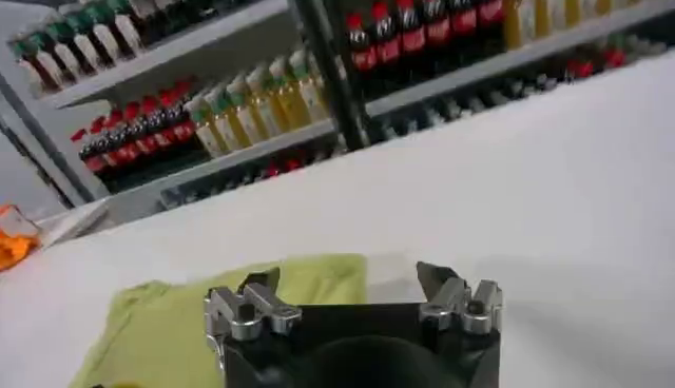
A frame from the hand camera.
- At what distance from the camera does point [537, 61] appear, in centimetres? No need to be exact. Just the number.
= 113
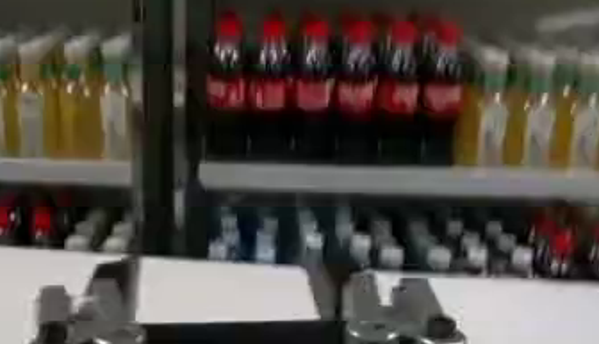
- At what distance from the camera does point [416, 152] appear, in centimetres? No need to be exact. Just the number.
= 103
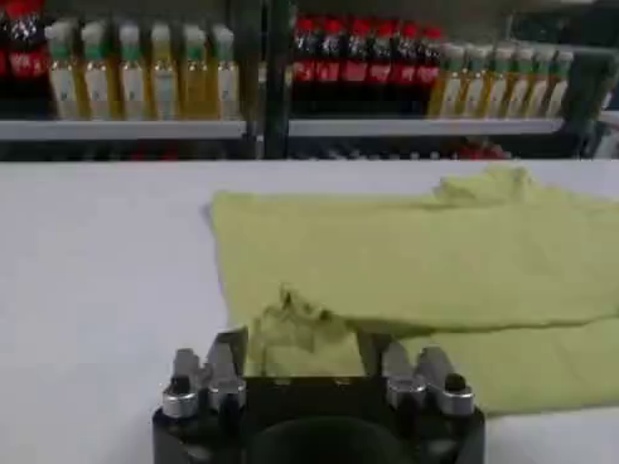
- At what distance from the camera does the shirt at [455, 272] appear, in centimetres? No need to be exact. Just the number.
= 36
